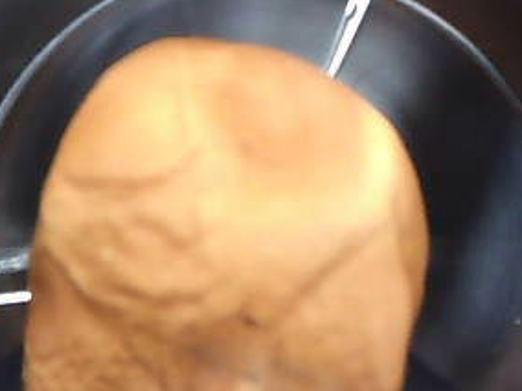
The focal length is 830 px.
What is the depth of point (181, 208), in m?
0.085
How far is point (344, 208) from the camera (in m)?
0.087
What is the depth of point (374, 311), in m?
0.085
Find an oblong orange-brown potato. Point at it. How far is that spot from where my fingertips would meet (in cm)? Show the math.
Where the fingertips would meet: pixel (203, 353), depth ≈ 12.3 cm
Oblong orange-brown potato: pixel (219, 325), depth ≈ 8.2 cm
Ahead = object depth - fingertip depth = 8.2 - 12.3 = -4.1 cm
Right of the fingertips ≈ 0.1 cm
Down from the fingertips ≈ -1.3 cm
Total distance = √(ahead² + right² + down²) = √((-4.1)² + 0.1² + (-1.3)²) = 4.3 cm
